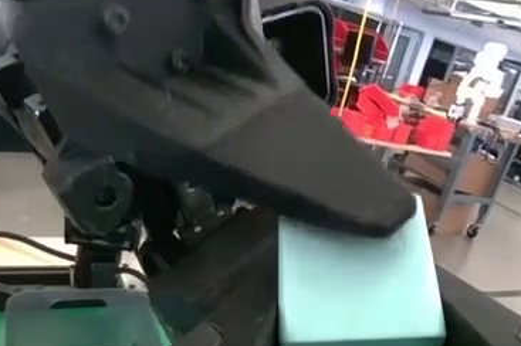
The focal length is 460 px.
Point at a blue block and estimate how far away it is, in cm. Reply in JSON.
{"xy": [361, 321], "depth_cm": 8.0}
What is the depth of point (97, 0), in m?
0.10
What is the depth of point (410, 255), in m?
0.09
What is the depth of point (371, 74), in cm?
492.5
